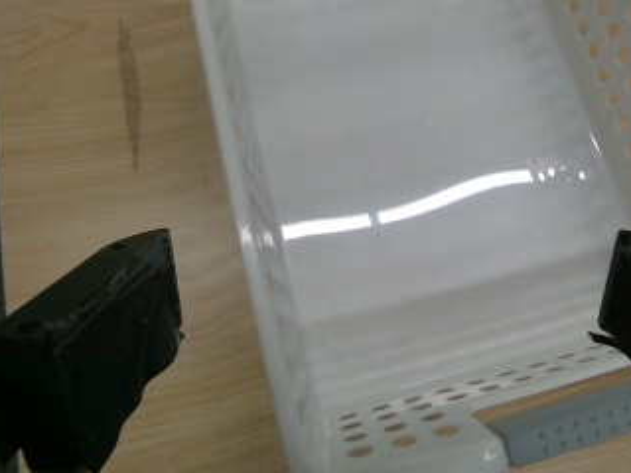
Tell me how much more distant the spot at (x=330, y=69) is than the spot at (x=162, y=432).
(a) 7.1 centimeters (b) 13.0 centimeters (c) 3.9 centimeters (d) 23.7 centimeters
(c)
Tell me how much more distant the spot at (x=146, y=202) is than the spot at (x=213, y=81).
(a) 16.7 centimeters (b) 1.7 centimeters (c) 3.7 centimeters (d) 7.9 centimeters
(d)
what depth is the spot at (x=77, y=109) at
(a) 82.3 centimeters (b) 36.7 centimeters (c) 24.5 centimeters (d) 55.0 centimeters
(c)
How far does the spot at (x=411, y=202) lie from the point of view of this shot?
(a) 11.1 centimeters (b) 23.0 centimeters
(b)
